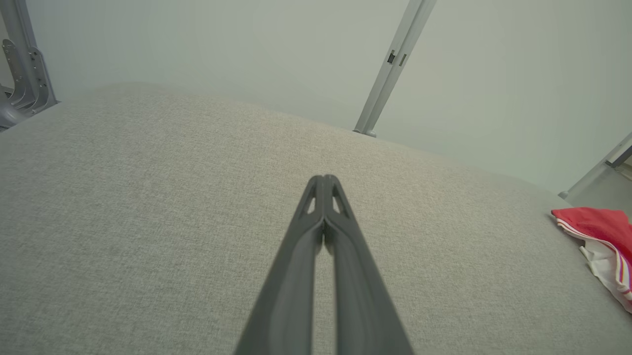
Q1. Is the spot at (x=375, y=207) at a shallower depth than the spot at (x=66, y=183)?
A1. no

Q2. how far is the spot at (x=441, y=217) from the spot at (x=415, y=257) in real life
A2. around 9.6 cm

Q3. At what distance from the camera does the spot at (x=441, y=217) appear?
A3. around 33.1 cm

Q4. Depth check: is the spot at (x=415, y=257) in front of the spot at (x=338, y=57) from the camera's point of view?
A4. yes

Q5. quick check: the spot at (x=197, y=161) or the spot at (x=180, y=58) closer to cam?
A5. the spot at (x=197, y=161)

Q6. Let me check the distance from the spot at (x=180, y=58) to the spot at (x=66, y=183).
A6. around 58.5 cm

